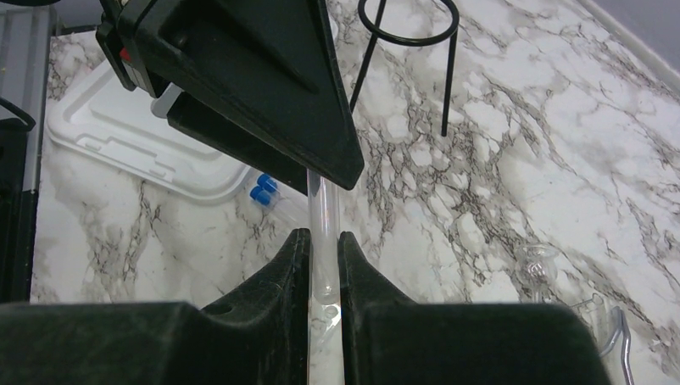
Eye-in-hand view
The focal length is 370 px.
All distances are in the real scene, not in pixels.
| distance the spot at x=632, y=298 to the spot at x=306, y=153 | 335 millimetres. |
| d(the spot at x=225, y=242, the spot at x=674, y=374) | 373 millimetres. |
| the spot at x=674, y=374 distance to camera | 282 millimetres. |
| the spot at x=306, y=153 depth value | 129 millimetres. |
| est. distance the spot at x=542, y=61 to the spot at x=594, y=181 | 178 millimetres. |
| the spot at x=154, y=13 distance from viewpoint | 98 millimetres. |
